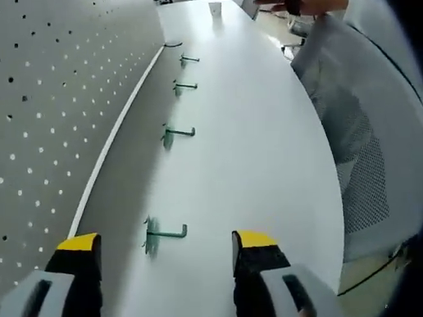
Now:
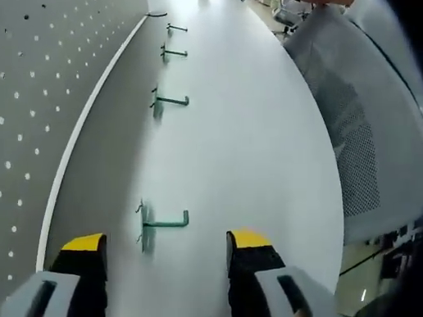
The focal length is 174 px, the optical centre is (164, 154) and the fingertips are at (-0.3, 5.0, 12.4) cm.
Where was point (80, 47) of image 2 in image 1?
[102, 87]
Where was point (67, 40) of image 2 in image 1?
[90, 83]
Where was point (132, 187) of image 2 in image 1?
[142, 207]
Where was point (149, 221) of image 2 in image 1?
[153, 231]
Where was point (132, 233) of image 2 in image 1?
[139, 242]
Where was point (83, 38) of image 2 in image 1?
[103, 80]
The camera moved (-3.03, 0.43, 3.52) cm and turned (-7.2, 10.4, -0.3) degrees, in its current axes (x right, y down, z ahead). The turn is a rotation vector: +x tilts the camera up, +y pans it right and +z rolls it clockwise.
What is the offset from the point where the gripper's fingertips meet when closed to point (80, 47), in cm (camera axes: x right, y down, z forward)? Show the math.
Same point in image 1: (102, 87)
Lens distortion: too large to triangulate
Depth by eye ~ 16.8 cm
Right of the camera ~ -10.5 cm
Down from the camera ~ -13.4 cm
From the fingertips = (right, down, depth) - fingertips = (-10.5, -13.4, 16.8) - (-0.3, 5.0, 12.4) = (-10.2, -18.4, 4.4) cm
If I closed now, would that point be between the fingertips? no
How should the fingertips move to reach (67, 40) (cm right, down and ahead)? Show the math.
Same point in image 1: (90, 83)
Lens distortion: too large to triangulate
Depth by eye ~ 14.1 cm
Right of the camera ~ -11.0 cm
Down from the camera ~ -12.8 cm
From the fingertips = (right, down, depth) - fingertips = (-11.0, -12.8, 14.1) - (-0.3, 5.0, 12.4) = (-10.7, -17.8, 1.7) cm
If I closed now, would that point be between the fingertips? no
